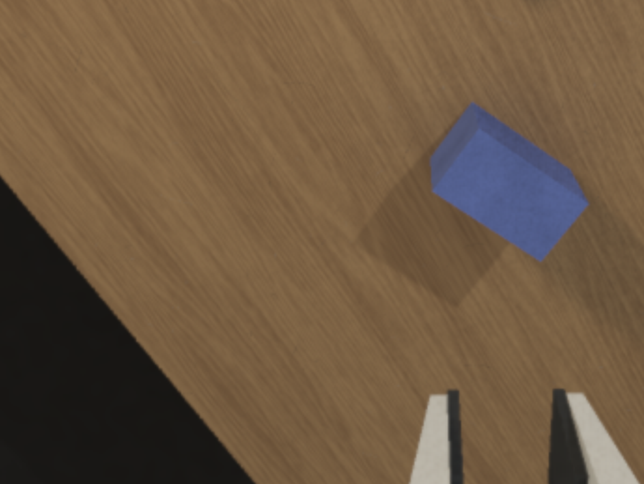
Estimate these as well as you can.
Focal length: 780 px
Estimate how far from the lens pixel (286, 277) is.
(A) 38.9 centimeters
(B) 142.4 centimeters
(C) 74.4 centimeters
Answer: (A) 38.9 centimeters
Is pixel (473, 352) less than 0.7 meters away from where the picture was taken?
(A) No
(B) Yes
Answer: (B) Yes
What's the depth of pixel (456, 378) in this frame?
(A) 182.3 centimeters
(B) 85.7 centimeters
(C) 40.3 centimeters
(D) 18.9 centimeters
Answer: (C) 40.3 centimeters
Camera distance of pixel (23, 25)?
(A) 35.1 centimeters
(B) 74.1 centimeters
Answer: (A) 35.1 centimeters
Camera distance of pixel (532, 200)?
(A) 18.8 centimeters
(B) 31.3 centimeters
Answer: (B) 31.3 centimeters
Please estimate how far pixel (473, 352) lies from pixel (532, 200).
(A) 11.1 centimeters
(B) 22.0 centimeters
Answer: (A) 11.1 centimeters
